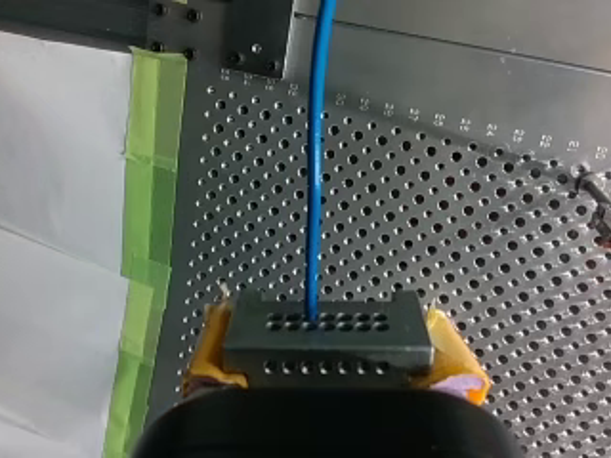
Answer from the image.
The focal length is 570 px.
What's the depth to the surface at (x=132, y=239), in cm? Reply in plain English. 55.1 cm.
i need the depth for the surface at (x=16, y=241)
I need it in cm. Reply in plain English. It's about 59.3 cm away.
How far would I have to move to get from the surface at (x=105, y=405) to the surface at (x=16, y=241) in a straight line, in cm? Reply in plain English. Somewhere around 19.6 cm.
how far away is the surface at (x=562, y=273) from the surface at (x=230, y=151)
I need it in cm. Reply in plain English. The distance is about 29.1 cm.
whether the surface at (x=230, y=151) is farther from the viewer than the surface at (x=105, y=405) no
please estimate depth for the surface at (x=592, y=273)
I need it in cm. Reply in plain English. 44.7 cm, roughly.
Camera-to-surface at (x=562, y=273) range, in cm? Reply in plain English. It's about 45.3 cm away.
Determine whether the surface at (x=581, y=52) is positioned at a distance of less than 61 cm from the camera. yes
